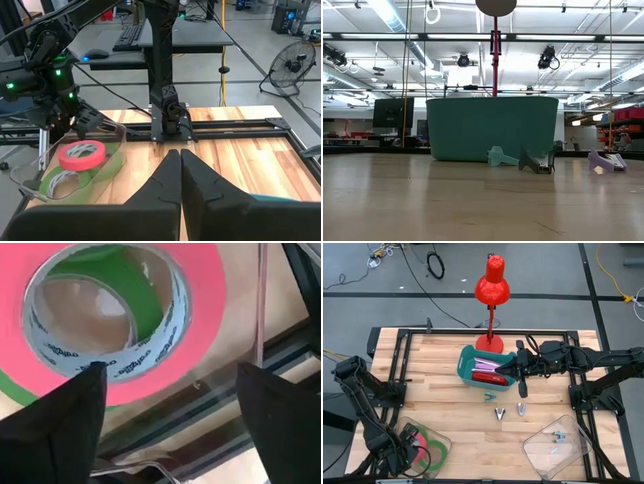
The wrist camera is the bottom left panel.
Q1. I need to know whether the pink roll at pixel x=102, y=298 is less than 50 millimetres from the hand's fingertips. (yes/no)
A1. no

